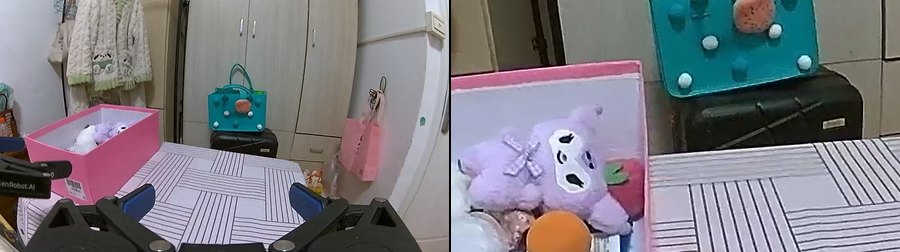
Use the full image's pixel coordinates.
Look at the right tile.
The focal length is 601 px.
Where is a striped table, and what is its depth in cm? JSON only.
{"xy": [896, 230], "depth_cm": 41.6}
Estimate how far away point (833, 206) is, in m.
0.460
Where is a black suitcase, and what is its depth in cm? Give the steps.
Position in the image: (768, 119)
Opposite edges: (673, 117), (864, 100)
Span in pixels = √((864 − 673)² + (117 − 100)²) = 192 px
True span ≈ 36.3 cm
Distance from the camera = focal length × true span / span in pixels = 601 × 36.3 / 192 = 113.6 cm
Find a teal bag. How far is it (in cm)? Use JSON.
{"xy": [732, 30], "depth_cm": 104.0}
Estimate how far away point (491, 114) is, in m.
0.508
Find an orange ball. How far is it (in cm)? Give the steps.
Position in the image: (560, 238)
Opposite edges: (523, 240), (591, 236)
Span in pixels = √((591 − 523)² + (240 − 236)²) = 68 px
True span ≈ 4.3 cm
Distance from the camera = focal length × true span / span in pixels = 601 × 4.3 / 68 = 38.0 cm
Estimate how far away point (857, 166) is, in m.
0.516
